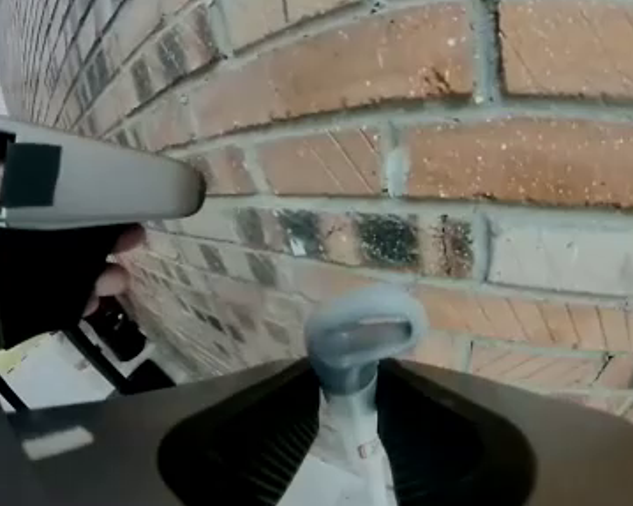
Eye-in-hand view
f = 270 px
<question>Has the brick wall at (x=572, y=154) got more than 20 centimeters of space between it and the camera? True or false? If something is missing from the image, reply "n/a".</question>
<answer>false</answer>
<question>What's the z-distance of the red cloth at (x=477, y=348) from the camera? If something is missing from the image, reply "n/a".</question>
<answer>n/a</answer>
